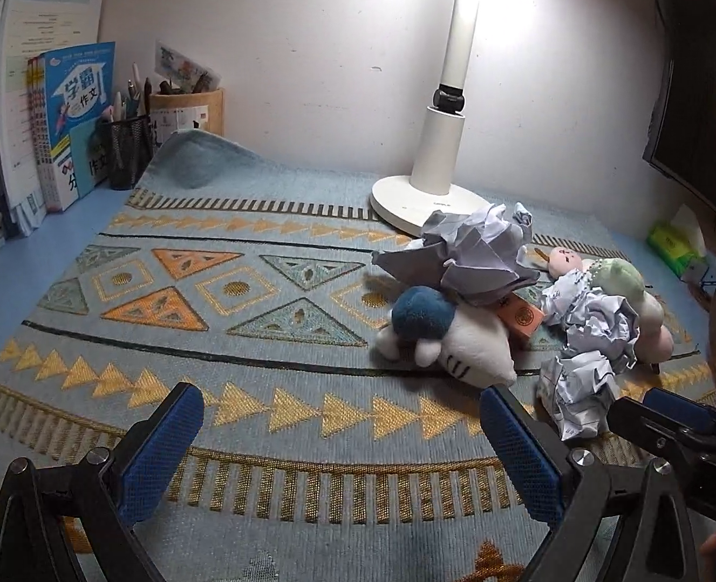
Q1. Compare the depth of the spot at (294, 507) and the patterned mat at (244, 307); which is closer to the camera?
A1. spot at (294, 507)

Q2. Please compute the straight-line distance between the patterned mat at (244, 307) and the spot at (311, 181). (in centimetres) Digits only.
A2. 23.8

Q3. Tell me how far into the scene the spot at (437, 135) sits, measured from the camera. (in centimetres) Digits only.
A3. 33.5

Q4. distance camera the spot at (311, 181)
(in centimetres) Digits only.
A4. 39.9

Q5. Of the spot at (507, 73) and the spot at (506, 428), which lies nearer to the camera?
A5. spot at (506, 428)

